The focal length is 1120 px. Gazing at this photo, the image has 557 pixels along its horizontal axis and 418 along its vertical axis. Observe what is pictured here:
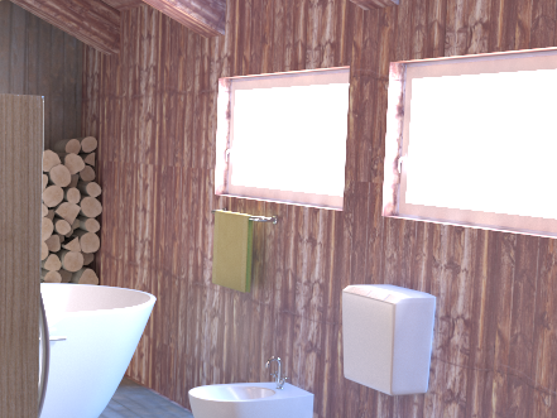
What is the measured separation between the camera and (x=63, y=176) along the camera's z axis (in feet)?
23.3

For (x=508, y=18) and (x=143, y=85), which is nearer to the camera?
(x=508, y=18)

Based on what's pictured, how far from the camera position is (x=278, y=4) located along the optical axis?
5.10m

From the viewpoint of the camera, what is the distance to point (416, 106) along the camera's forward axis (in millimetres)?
4284

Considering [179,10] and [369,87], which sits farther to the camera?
[179,10]

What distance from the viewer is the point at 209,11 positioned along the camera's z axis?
555 cm

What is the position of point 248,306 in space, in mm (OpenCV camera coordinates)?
(-145, 466, 5337)

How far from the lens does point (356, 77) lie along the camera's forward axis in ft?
14.8

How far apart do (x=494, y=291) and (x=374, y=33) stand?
1.22 meters

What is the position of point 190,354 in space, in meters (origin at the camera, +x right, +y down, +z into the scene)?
(-0.47, 0.78, 5.95)

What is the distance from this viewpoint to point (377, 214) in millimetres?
4354

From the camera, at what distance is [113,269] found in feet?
23.1

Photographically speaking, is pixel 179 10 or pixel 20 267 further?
pixel 179 10

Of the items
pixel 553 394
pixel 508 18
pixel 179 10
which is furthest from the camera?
pixel 179 10

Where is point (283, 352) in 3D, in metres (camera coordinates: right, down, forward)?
(0.02, 0.65, 5.02)

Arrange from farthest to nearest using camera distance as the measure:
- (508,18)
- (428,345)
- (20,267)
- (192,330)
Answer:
(192,330) → (428,345) → (508,18) → (20,267)

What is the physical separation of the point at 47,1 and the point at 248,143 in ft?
5.91

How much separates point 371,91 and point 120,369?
1.84 metres

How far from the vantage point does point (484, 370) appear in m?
3.75

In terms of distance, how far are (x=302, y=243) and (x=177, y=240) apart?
4.61 feet

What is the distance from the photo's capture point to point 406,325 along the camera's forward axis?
3949mm

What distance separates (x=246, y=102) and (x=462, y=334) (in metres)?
2.26

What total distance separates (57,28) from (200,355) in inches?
110
